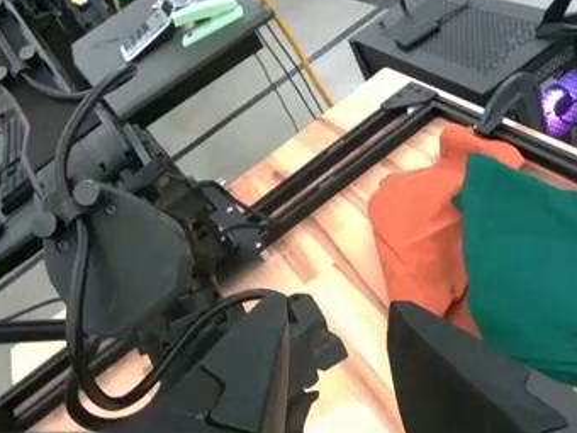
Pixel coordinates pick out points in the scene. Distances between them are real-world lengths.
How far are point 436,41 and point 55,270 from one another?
1.174 m

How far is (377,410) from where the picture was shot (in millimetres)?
519

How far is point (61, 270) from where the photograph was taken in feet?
0.828

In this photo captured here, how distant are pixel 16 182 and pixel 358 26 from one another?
8.108 feet

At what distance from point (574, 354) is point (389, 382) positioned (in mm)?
169

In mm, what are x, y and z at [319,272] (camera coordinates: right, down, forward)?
(38, 69, 677)

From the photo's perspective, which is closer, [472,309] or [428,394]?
[428,394]

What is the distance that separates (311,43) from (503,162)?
112.32 inches

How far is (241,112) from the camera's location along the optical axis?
2.948 m

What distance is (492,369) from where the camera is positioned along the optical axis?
7.6cm

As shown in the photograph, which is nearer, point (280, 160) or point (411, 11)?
point (280, 160)

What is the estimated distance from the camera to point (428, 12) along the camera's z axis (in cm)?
136.8

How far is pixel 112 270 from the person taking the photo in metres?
0.255

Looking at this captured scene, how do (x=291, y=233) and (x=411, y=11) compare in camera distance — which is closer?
(x=291, y=233)

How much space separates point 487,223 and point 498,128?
196mm

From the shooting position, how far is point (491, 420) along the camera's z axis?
0.066 meters

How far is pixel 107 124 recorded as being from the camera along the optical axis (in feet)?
1.123

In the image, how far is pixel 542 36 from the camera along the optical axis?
1.088 metres

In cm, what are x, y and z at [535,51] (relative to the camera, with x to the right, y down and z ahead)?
(47.4, -31.6, 107.1)

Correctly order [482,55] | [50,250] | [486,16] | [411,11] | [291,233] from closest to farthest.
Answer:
[50,250] → [291,233] → [482,55] → [486,16] → [411,11]

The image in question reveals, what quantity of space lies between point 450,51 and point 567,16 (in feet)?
0.748

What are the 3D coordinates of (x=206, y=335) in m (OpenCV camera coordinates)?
(-0.048, 0.069, 0.317)

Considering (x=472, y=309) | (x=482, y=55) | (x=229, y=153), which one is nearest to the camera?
(x=472, y=309)
